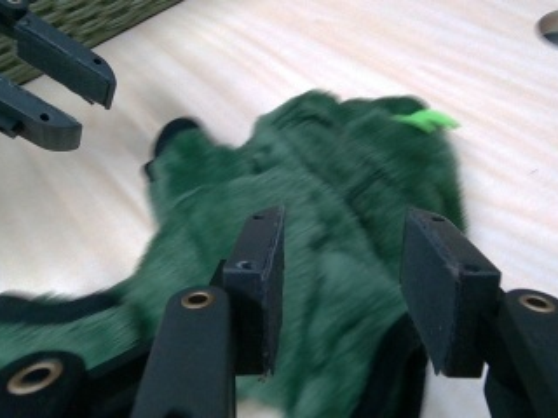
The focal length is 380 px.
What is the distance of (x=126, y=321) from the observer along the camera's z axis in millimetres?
150

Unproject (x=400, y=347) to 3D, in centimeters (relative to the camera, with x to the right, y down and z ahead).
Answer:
(4.0, 4.6, 12.3)

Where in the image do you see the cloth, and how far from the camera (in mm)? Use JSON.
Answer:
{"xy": [330, 175], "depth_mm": 203}

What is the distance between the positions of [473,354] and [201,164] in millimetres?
142

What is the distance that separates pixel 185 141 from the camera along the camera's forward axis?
0.185m

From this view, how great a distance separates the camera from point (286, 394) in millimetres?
135

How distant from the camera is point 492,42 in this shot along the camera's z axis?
25.3 centimetres

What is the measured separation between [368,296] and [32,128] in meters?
0.148

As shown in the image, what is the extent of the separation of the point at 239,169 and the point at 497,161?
0.466 feet

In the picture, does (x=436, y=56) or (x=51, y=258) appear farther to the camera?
(x=436, y=56)

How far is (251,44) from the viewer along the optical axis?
29.8cm

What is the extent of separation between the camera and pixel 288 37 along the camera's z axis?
295 mm

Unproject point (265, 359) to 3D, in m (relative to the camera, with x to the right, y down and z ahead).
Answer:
(-0.002, 0.029, 0.073)

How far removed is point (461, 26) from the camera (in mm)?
267

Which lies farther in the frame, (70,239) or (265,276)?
(70,239)

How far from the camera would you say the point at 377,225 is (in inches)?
7.21

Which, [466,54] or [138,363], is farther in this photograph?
[466,54]

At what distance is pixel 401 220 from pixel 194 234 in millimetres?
99
